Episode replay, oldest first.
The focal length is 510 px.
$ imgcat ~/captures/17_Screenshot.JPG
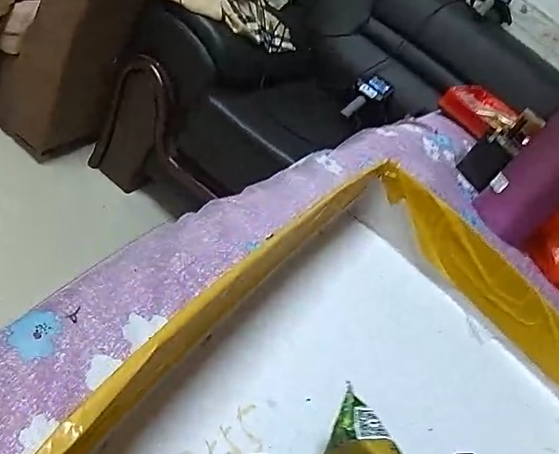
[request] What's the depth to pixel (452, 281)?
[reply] 0.298 meters.
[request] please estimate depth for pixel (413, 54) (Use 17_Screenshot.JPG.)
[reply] 1.465 meters.
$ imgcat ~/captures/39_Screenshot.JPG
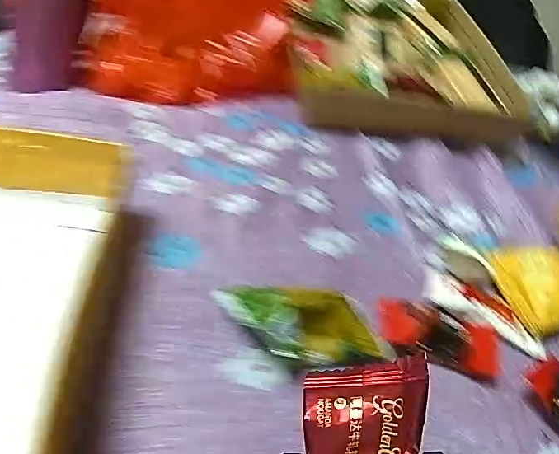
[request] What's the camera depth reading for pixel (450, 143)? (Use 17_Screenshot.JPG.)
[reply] 0.521 meters.
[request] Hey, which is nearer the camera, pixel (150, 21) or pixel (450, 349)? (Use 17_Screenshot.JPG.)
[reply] Pixel (450, 349).
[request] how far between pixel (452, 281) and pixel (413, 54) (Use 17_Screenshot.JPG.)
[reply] 1.330 meters.
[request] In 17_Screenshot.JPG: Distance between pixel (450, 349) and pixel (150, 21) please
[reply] 1.190 meters.
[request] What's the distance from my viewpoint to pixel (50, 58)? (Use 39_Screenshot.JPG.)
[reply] 0.373 meters.
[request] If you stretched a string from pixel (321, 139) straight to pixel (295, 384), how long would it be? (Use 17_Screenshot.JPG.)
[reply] 1.093 meters.
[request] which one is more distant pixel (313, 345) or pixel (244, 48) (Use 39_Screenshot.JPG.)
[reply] Pixel (244, 48).
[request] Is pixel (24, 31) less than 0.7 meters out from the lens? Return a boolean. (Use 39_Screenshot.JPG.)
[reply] True
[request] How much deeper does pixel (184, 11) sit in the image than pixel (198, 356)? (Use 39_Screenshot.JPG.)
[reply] 0.174 meters.
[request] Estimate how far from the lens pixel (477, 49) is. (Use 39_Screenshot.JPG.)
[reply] 0.503 meters.
